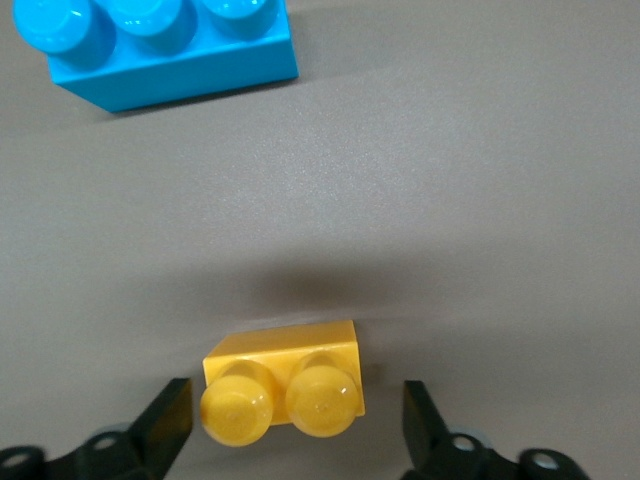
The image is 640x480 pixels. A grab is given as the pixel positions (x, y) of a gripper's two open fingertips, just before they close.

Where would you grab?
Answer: [[280, 316], [294, 433]]

